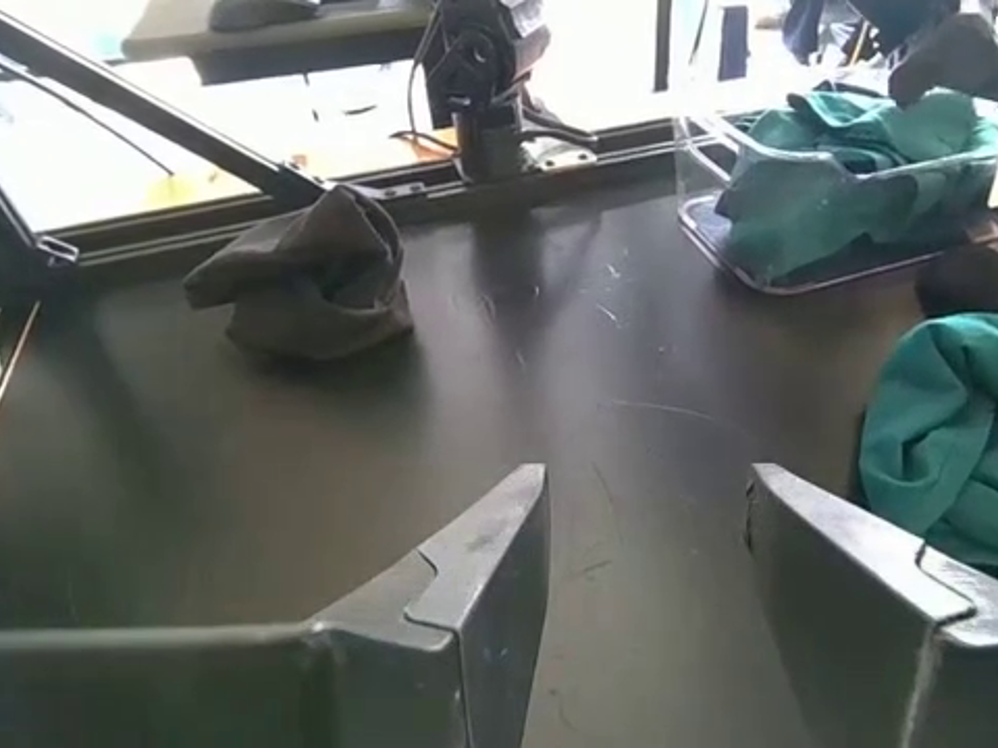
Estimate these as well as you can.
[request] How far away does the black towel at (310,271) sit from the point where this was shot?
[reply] 389 mm or so.
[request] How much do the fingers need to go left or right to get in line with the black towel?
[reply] About 174 mm to the left.
